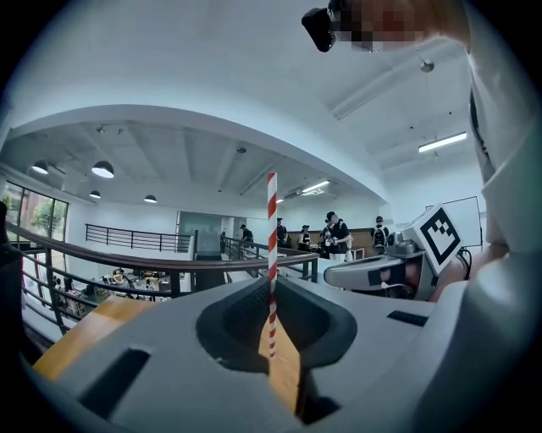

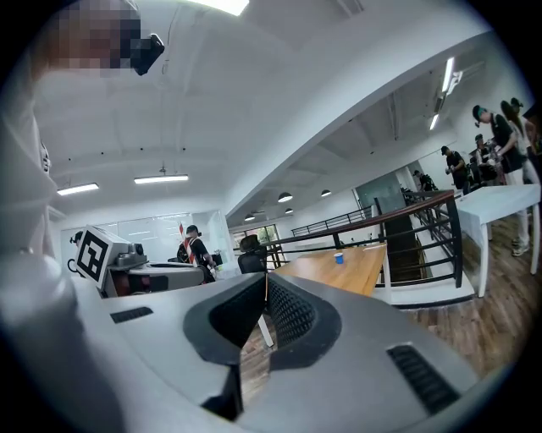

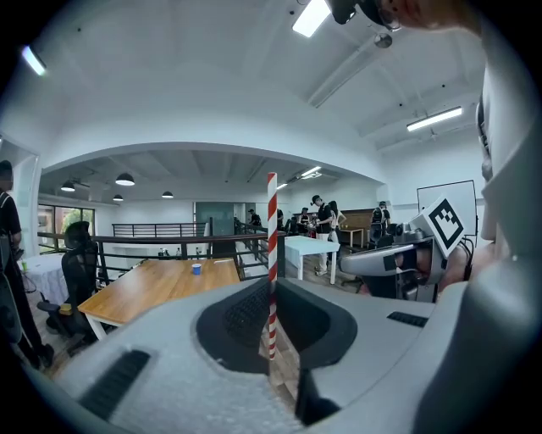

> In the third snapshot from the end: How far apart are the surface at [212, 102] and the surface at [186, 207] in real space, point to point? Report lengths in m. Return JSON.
{"estimate_m": 5.41}
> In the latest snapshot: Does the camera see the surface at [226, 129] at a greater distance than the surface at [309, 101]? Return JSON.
{"estimate": false}
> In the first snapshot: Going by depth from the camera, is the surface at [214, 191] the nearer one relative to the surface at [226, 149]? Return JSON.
{"estimate": false}
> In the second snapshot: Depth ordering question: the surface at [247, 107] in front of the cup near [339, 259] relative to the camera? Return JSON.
{"estimate": false}
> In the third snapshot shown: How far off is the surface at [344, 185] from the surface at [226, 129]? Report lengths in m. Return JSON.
{"estimate_m": 5.02}
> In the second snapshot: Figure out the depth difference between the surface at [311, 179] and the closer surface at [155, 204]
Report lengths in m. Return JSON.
{"estimate_m": 3.92}
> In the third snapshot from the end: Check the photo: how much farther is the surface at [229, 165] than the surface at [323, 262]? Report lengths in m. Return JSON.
{"estimate_m": 2.41}
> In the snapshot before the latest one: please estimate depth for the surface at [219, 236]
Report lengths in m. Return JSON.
{"estimate_m": 4.17}
